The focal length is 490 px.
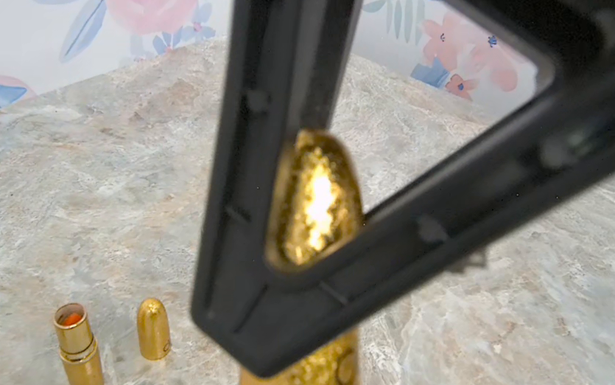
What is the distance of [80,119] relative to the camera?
50.0cm

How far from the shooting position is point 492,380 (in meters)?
0.325

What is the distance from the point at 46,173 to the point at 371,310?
43.8cm

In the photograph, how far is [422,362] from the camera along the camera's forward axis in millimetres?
329

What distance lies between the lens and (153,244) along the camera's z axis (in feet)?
1.257

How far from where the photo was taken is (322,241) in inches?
2.75

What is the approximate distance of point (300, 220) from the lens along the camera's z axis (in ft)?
0.228

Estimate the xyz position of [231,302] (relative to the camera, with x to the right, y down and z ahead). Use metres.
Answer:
(-0.011, 0.014, 0.068)

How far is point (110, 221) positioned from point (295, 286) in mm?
367

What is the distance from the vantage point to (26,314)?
320mm

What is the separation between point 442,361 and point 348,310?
0.967ft

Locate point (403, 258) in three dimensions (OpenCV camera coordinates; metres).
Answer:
(0.012, 0.008, 0.061)

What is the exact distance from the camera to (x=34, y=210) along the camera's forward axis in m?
0.394

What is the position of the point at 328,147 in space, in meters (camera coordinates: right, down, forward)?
(0.003, -0.006, 0.072)

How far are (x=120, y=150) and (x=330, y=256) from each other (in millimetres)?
445

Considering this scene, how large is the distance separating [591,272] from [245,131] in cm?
43.4

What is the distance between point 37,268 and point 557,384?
365 millimetres

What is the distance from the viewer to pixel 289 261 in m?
0.068
